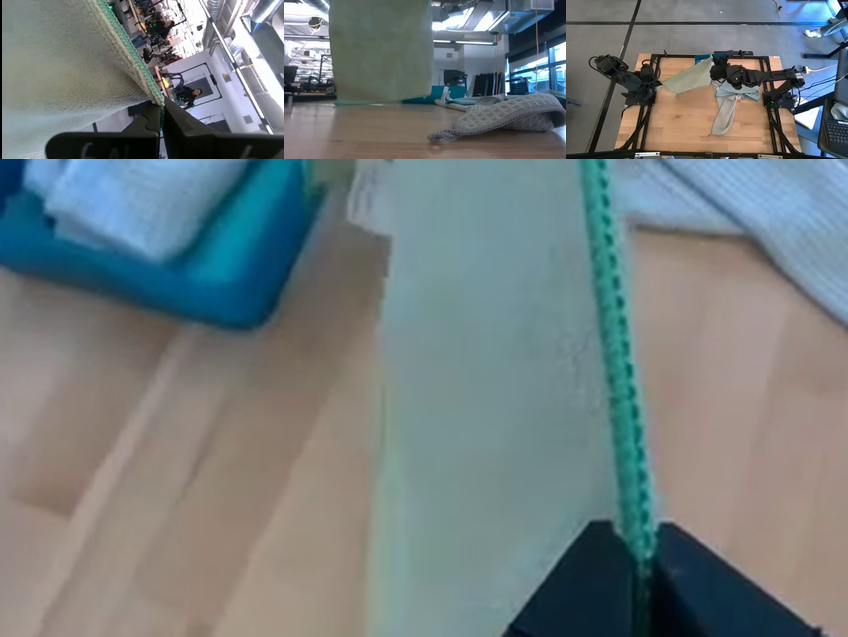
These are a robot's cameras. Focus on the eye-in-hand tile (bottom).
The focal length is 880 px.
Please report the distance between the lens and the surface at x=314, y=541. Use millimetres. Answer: 474 millimetres.
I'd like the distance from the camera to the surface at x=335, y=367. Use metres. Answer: 0.515 metres.
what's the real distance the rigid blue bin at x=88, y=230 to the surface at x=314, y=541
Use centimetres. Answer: 20.4 centimetres.
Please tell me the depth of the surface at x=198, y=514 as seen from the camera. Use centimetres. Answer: 48.3 centimetres.
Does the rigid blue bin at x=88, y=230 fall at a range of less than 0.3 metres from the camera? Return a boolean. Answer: False
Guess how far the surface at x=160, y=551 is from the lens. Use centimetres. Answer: 47.6 centimetres.
